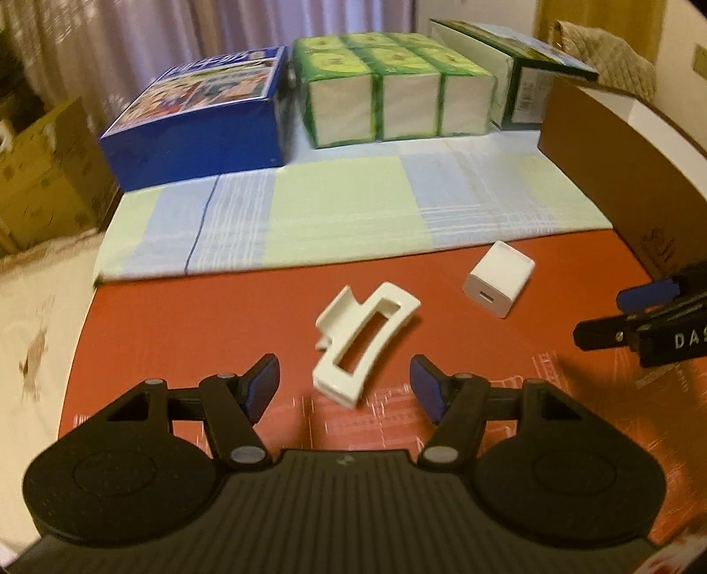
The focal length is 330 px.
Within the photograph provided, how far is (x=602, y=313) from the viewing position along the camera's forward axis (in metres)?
0.23

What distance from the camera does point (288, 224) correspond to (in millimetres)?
306

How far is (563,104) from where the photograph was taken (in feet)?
1.01

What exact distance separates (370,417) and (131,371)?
191 mm

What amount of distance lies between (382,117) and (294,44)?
0.798 feet

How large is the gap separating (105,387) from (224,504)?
0.25m

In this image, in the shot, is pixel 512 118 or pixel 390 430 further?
pixel 512 118

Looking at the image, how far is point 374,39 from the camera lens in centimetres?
43.4

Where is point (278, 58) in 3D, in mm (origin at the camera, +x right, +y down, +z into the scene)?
(-99, -326, 397)

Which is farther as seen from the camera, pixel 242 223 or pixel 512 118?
pixel 512 118

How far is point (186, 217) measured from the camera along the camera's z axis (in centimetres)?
32.0

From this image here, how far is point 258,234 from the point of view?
0.982 ft

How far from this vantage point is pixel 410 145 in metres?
0.39

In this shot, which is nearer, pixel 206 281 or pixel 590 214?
pixel 206 281

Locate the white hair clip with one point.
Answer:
[365, 342]

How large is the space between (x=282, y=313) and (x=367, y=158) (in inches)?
8.63

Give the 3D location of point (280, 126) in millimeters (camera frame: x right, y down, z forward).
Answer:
(-75, -178, 347)

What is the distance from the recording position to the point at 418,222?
0.984 ft
